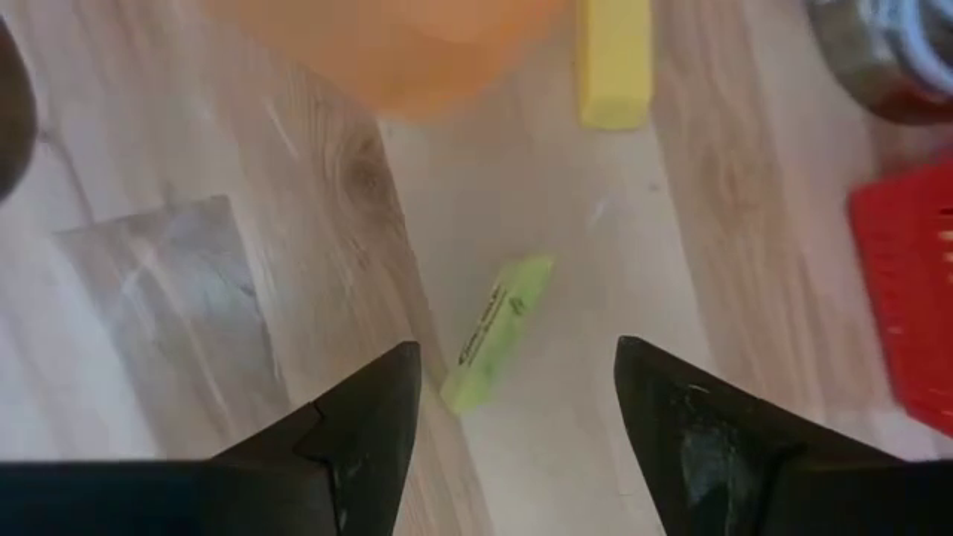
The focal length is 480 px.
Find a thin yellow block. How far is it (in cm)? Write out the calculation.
Pixel: (614, 45)
Edges: (578, 64), (651, 64)
Span in pixels = 651 - 578 = 73 px
True span ≈ 2.2 cm
Distance from the camera = focal length × true span / span in pixels = 480 × 2.2 / 73 = 14.5 cm
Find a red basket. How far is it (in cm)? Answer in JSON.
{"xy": [901, 207], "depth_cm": 15.7}
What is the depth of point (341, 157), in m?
0.14
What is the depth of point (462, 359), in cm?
14.4
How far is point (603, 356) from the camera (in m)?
0.16
